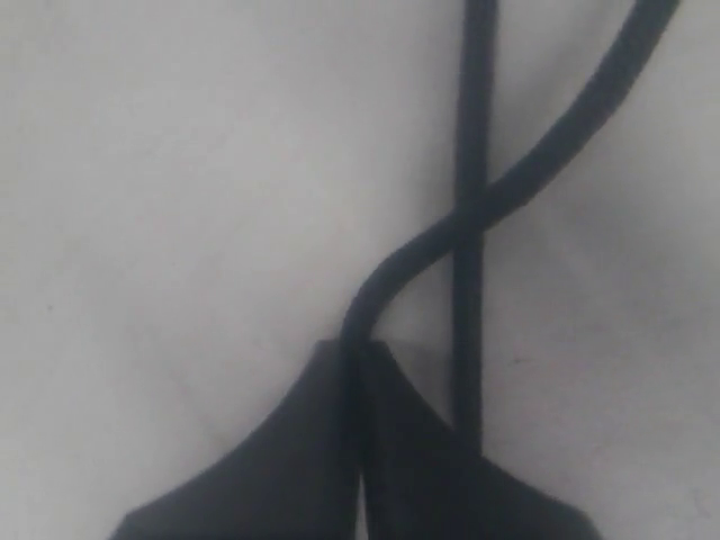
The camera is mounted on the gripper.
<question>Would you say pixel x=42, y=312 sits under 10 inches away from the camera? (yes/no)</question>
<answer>Yes.</answer>
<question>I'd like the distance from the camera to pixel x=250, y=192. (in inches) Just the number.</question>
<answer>5.3</answer>
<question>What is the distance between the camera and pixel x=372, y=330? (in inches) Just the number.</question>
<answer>5.1</answer>
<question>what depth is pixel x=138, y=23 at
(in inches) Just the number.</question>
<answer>5.6</answer>
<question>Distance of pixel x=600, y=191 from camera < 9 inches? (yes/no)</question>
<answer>Yes.</answer>
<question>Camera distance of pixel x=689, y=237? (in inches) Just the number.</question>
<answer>4.4</answer>
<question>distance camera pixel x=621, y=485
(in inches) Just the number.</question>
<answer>4.7</answer>
